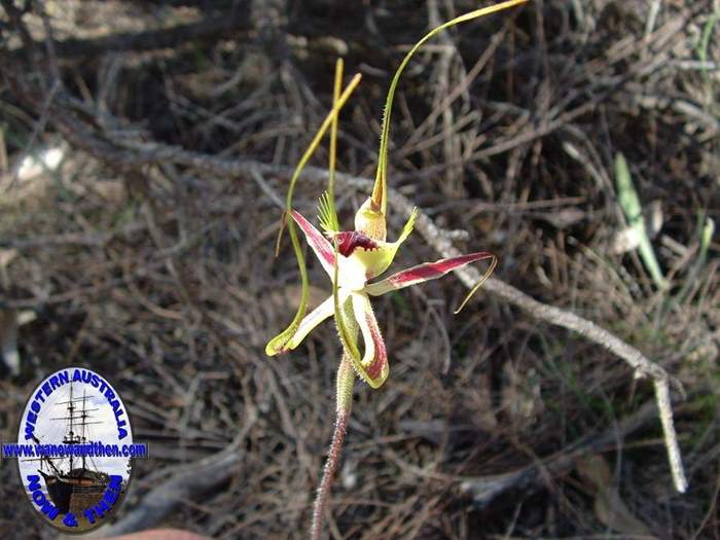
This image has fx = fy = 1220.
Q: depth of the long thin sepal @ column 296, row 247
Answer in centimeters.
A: Looks like 17.9 cm.
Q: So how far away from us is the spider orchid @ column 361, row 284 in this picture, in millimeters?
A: 183 mm, roughly.
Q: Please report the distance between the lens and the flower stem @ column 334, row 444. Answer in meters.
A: It's roughly 0.188 m from the lens.
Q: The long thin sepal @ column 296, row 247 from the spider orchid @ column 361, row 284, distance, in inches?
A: Approximately 0.5 in.
